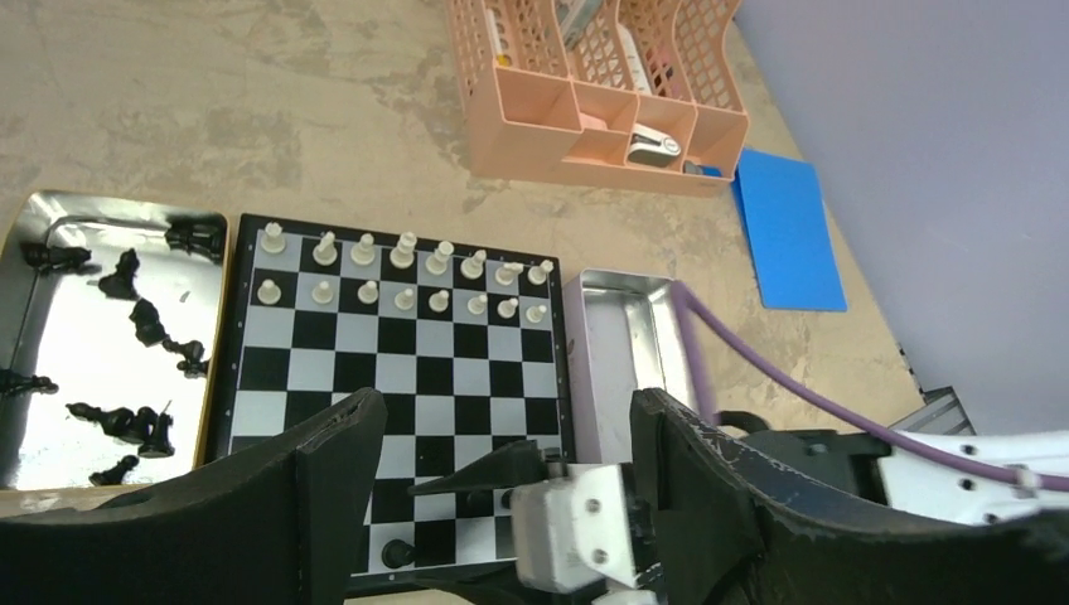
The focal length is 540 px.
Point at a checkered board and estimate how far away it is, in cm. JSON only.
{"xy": [465, 371], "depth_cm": 45.7}
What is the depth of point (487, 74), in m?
0.508
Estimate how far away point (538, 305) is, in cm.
51.1
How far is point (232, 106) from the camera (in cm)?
46.8
